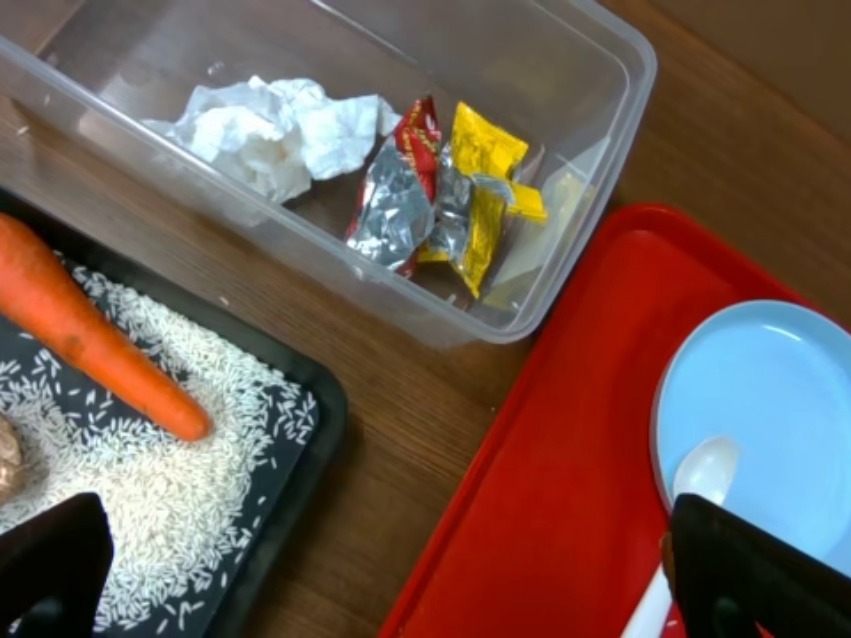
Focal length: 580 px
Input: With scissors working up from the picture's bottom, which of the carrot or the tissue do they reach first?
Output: the carrot
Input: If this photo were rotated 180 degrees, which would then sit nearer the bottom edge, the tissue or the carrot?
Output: the tissue
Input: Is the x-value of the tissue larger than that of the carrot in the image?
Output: yes
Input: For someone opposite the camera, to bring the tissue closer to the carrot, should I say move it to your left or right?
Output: right
